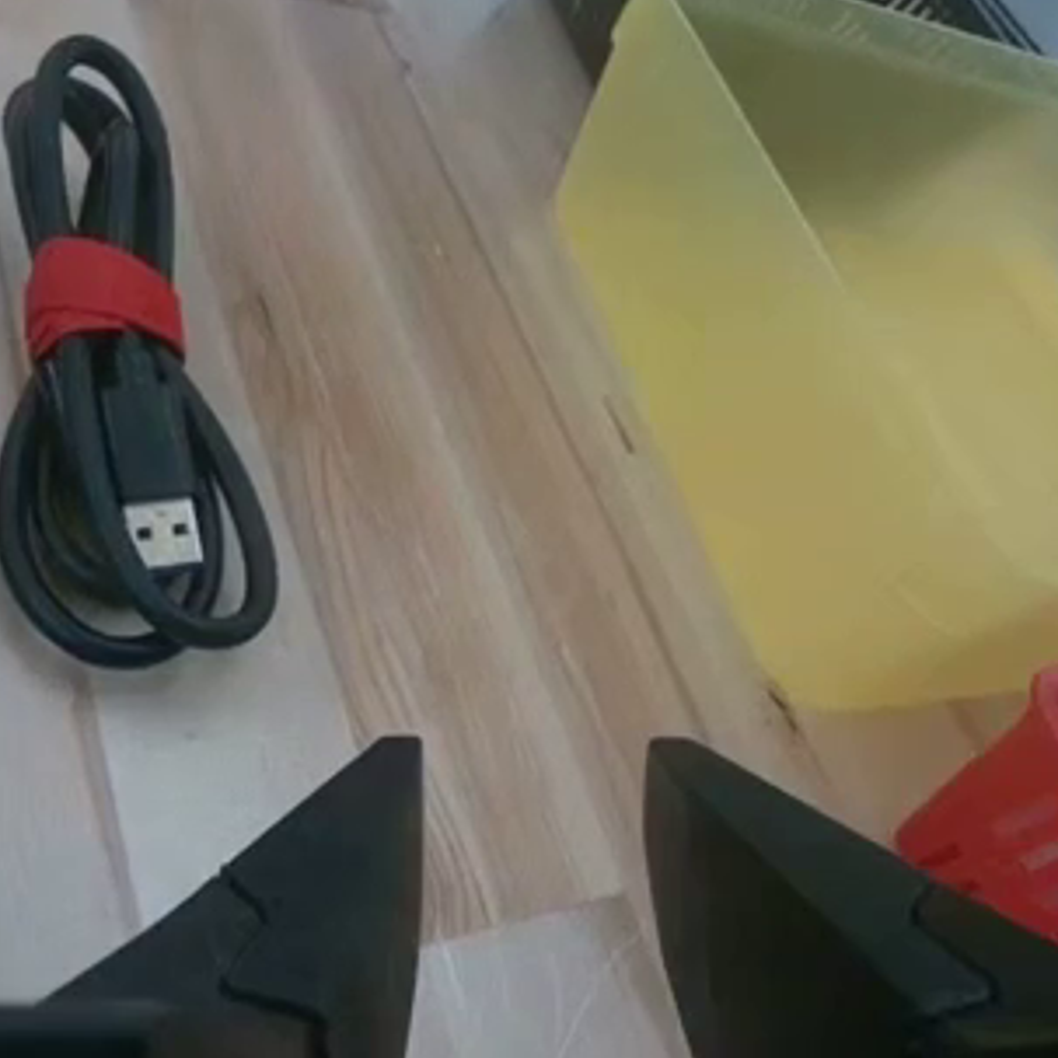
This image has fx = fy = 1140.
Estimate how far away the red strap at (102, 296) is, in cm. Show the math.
Real size ≈ 2.7 cm
Edges: (25, 299), (175, 295)
Size in the image = √((175 - 25)² + (299 - 295)²) = 150 px
Distance = focal length × real size / size in the image = 1140 × 2.7 / 150 = 20.5 cm
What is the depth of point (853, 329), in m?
0.22
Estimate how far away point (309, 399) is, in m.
0.24
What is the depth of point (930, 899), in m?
0.07
